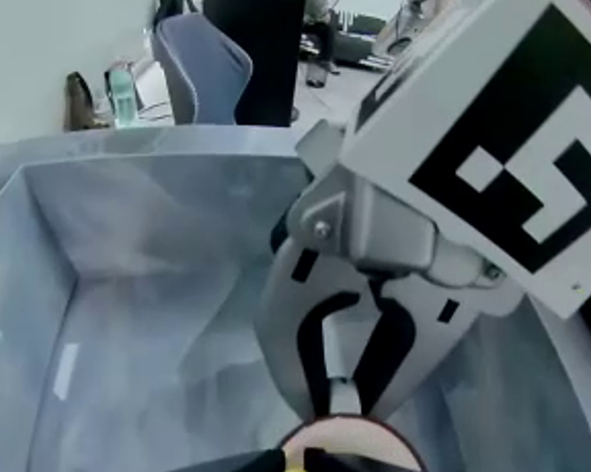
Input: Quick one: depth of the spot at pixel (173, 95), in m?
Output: 0.759 m
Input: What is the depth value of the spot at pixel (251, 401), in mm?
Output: 214 mm
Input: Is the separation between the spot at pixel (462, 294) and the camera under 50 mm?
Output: no
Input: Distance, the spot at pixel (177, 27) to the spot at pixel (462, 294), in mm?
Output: 954 mm
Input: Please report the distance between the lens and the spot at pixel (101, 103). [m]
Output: 1.045 m
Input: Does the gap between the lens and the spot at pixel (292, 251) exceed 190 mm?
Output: no
